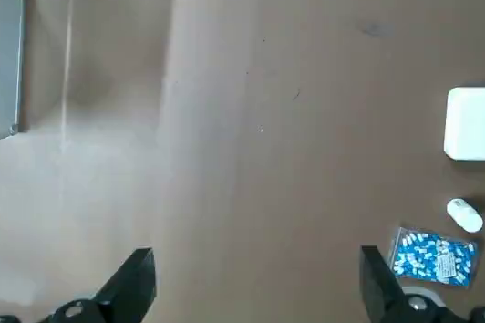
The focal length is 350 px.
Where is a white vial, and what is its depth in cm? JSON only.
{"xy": [459, 209], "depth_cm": 54.6}
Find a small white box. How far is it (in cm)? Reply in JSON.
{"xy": [475, 109], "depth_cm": 51.1}
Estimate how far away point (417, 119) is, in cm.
55.1
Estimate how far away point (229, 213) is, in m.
0.601
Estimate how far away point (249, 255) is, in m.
0.613
